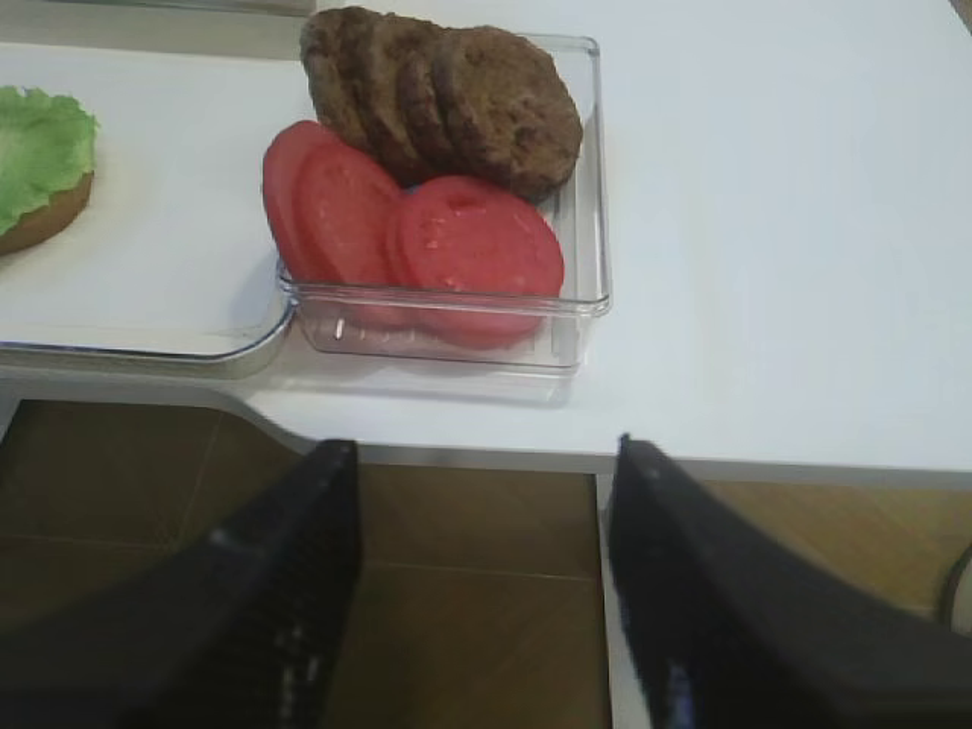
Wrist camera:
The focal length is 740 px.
In the photo, does the ruffled green lettuce leaf at (x=46, y=129) appear to the left of the hand?
(1) Yes
(2) No

(1) Yes

In the photo, does the red tomato slice at (x=301, y=137) appear to the left of the hand?
(1) Yes
(2) No

(1) Yes

For the tool to point directly at the ruffled green lettuce leaf at (x=46, y=129), does it move up or down in the camera picture?
(1) up
(2) down

(1) up

In the picture from the camera on the wrist, what's the up/down difference between the red tomato slice at (x=301, y=137) and the gripper's direction line?
(1) down 3 centimeters
(2) up 3 centimeters

(2) up 3 centimeters

Robot, how far forward along the gripper's pointing direction is the red tomato slice at (x=301, y=137) from your fingertips?
(1) 22 centimeters
(2) 193 centimeters
(3) 93 centimeters
(4) 45 centimeters

(1) 22 centimeters

